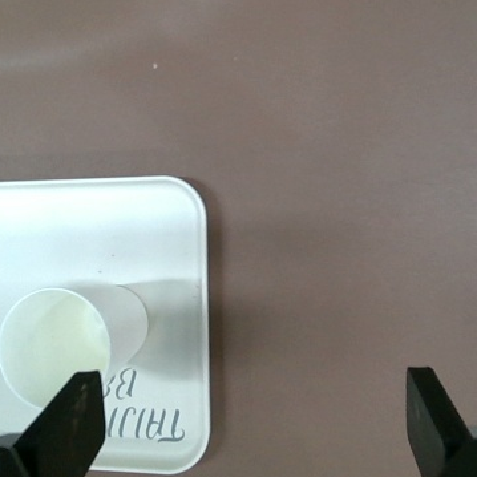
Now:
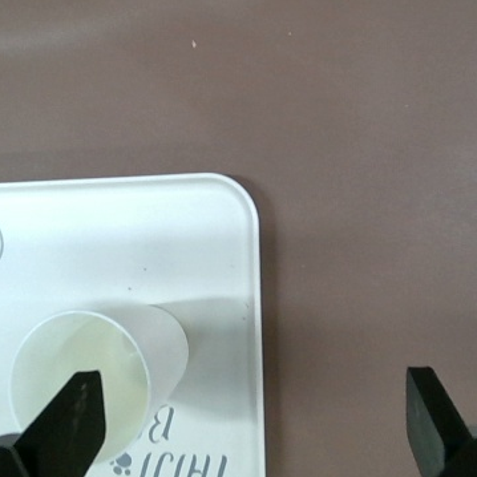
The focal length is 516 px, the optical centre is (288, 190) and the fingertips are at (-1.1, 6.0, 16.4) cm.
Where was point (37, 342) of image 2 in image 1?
[21, 315]
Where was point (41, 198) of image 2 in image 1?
[26, 195]
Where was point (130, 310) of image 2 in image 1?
[100, 289]
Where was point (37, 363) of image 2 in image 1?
[21, 333]
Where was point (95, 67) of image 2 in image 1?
[70, 84]
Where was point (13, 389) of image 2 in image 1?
[2, 356]
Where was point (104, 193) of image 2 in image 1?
[78, 191]
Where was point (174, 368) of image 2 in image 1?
[136, 337]
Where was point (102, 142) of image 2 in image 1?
[77, 148]
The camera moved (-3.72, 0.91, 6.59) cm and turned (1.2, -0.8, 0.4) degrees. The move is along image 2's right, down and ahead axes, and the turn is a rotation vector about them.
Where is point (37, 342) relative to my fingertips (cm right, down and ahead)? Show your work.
Match in image 1: (21, 315)
Lens distortion: small, but the parallax is too slight for a reliable depth
Depth ≈ 26.9 cm
Right of the camera = (x - centre x) × depth / focal length = (37 - 288) × 26.9 / 516 = -13.1 cm
Down from the camera = (y - centre y) × depth / focal length = (342 - 190) × 26.9 / 516 = 7.9 cm
From the fingertips = (right, down, depth) - fingertips = (-13.1, 7.9, 26.9) - (-1.1, 6.0, 16.4) = (-12.0, 1.9, 10.5) cm
Between the fingers? no
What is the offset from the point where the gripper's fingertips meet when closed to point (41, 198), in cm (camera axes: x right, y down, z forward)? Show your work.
Match in image 1: (26, 195)
Lens distortion: small
With the camera's turn undone = (26, 195) rotated by (-1.2, 0.8, -0.4) degrees = (35, 208)
Disparity in y = 208 - 198 = 10 px
Pixels from centre = 208 - 190 = 18 px
Depth = (focal length × move down - pixels from centre × move ahead) / disparity = (516 × 0.91 - 18 × 6.59) / 10 = (469.56 - 118.62) / 10 = 350.94 / 10 = 35.1 cm
Right of the camera = (x - centre x) × depth / focal length = (41 - 288) × 35.1 / 516 = -16.8 cm
Down from the camera = (y - centre y) × depth / focal length = (198 - 190) × 35.1 / 516 = 0.5 cm
From the fingertips = (right, down, depth) - fingertips = (-16.8, 0.5, 35.1) - (-1.1, 6.0, 16.4) = (-15.7, -5.5, 18.7) cm
Between the fingers? no
